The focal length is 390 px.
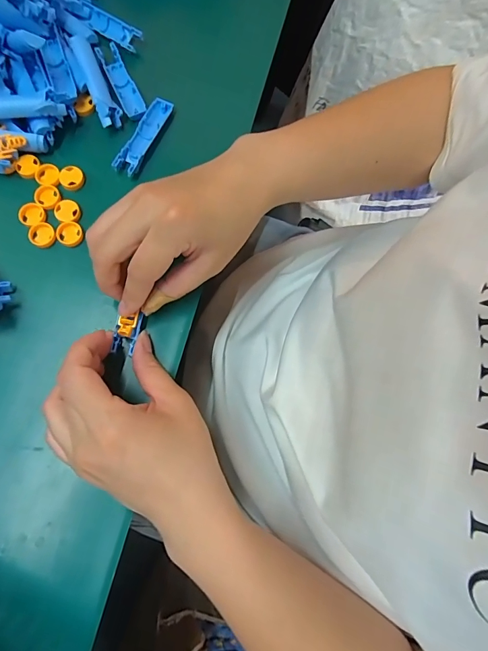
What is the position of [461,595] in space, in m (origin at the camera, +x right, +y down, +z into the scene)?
(0.094, 0.119, 0.201)

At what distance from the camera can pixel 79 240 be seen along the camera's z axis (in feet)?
0.951

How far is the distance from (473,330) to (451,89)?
220mm

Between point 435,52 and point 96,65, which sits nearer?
point 96,65

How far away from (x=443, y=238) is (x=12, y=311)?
0.302m

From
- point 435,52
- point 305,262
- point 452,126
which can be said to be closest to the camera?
point 452,126

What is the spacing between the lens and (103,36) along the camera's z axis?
32.3 cm

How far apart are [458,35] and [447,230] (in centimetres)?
34.1

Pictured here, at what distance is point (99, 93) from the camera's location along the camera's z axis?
29.7 centimetres

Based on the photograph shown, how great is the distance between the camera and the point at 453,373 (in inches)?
8.64

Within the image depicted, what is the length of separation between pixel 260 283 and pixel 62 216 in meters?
0.194

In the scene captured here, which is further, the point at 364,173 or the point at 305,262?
the point at 305,262

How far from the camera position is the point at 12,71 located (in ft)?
0.932

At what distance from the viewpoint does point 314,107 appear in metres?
0.590

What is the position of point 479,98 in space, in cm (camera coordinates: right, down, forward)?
(15.9, -16.0, 28.1)

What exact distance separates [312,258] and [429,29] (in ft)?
1.010

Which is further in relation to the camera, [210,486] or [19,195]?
[19,195]

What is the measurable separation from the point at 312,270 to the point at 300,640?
0.273 m

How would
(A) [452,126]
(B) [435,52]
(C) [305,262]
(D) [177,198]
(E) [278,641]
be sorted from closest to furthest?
(D) [177,198]
(E) [278,641]
(A) [452,126]
(C) [305,262]
(B) [435,52]

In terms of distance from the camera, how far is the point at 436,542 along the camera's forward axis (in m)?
0.211

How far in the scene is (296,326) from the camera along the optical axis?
335mm

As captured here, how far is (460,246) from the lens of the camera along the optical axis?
235mm

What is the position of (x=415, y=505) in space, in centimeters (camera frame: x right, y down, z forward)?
(8.4, 8.9, 22.1)
